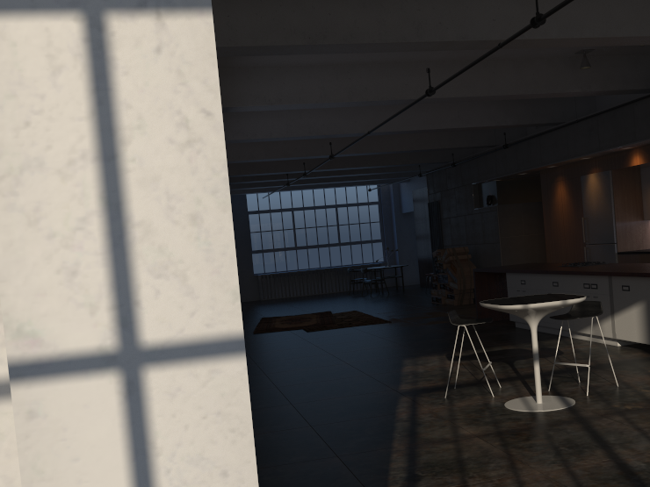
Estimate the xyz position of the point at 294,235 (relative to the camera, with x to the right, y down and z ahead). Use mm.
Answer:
(-1023, -261, 26557)

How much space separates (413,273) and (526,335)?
50.9ft

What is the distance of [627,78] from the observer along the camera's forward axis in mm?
11275

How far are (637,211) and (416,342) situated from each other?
4.65m

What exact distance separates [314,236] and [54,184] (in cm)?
2533

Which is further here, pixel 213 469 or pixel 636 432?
pixel 636 432

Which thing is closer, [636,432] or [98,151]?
[98,151]

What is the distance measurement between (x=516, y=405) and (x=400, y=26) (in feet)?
12.3

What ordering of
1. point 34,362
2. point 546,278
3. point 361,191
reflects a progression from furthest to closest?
point 361,191, point 546,278, point 34,362

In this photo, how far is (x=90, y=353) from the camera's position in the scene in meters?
1.38

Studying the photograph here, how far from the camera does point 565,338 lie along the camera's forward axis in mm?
10694

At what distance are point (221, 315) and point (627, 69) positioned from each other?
36.7 feet

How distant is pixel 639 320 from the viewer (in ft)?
29.5

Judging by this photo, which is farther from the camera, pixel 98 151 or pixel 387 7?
pixel 387 7

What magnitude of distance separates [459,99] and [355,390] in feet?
15.5

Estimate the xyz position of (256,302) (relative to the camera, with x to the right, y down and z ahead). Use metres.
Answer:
(-2.23, 1.91, 25.27)

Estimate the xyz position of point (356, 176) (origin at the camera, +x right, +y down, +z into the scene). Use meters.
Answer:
(0.93, -1.98, 23.24)

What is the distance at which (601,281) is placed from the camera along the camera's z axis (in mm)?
9732

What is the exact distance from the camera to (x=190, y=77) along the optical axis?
1423 millimetres

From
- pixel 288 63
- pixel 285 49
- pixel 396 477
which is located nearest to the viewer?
pixel 396 477

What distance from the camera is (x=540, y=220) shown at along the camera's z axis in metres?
16.7

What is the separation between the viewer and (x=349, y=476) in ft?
17.2

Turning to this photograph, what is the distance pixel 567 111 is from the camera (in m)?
14.2
